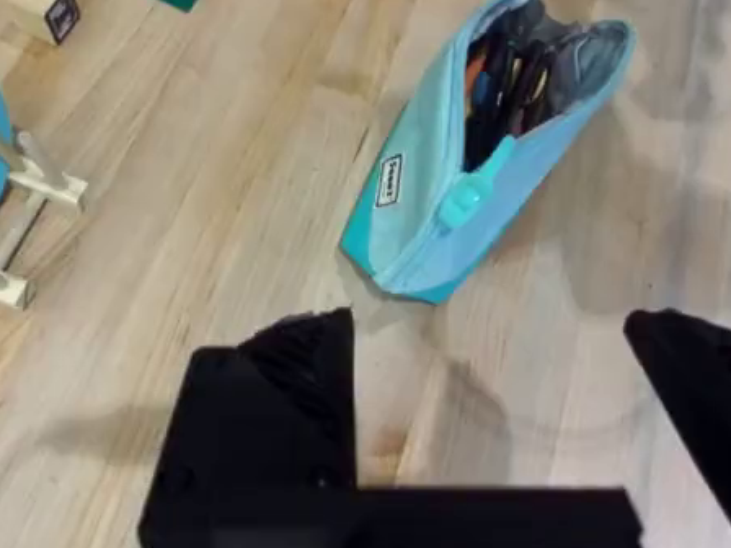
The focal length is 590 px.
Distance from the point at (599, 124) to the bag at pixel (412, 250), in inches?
8.8 inches
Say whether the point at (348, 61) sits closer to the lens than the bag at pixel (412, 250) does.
No
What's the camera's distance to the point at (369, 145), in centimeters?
41.3 centimeters
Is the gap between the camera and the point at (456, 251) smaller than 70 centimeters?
Yes
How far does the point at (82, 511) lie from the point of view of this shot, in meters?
0.313 meters
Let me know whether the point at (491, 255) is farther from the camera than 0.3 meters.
Yes
